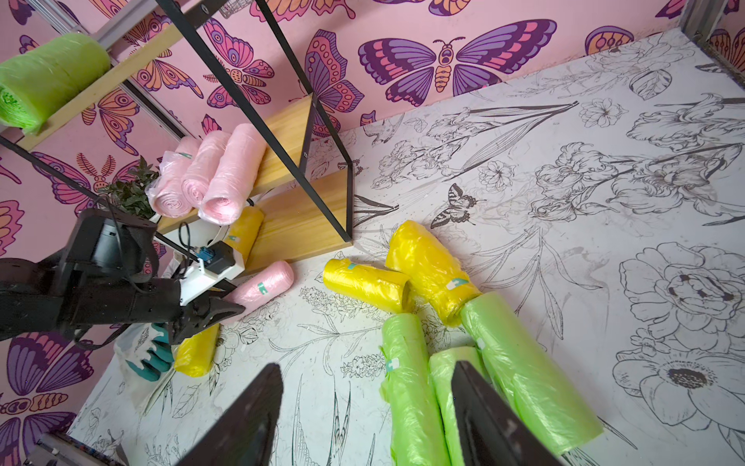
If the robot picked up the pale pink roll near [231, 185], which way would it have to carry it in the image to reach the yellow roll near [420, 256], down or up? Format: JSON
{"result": "down"}
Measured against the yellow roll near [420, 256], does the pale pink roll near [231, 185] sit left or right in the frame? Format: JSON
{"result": "left"}
